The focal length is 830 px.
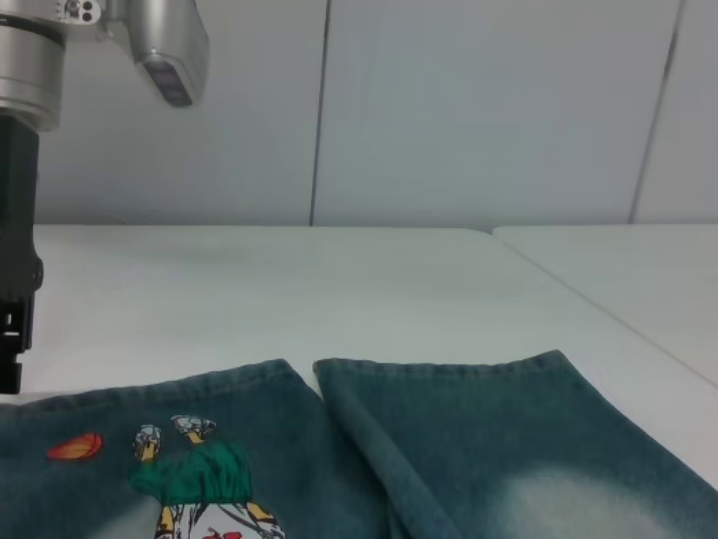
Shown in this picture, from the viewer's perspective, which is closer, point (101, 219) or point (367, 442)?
point (367, 442)

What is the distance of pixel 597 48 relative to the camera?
0.895 meters

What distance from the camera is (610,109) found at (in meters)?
0.929

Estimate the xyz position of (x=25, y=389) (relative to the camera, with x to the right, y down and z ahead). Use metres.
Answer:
(-0.201, 0.073, 0.506)

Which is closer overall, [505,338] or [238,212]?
[505,338]

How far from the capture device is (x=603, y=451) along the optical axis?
0.487 meters

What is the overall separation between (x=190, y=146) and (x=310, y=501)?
1.575ft

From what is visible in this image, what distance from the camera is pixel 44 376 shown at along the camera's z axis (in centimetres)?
52.2

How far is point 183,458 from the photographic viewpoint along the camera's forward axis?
0.445 m

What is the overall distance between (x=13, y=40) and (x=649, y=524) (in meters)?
0.402

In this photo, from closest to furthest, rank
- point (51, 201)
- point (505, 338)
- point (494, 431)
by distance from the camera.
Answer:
1. point (494, 431)
2. point (505, 338)
3. point (51, 201)

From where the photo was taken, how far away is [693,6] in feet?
2.975

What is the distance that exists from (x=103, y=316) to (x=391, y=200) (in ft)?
1.240

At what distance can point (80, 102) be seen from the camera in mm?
772

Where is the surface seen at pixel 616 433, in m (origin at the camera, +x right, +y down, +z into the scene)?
(0.156, 0.099, 0.506)

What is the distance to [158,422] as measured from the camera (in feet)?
1.564

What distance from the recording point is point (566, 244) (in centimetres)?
89.2

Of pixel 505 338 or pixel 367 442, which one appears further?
pixel 505 338

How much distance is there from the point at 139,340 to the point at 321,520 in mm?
233

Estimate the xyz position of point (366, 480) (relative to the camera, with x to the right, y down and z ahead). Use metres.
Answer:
(0.004, 0.111, 0.439)

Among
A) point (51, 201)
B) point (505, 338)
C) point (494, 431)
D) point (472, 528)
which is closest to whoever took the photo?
point (472, 528)

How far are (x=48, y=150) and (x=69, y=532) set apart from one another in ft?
1.594

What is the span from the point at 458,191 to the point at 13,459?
594 millimetres
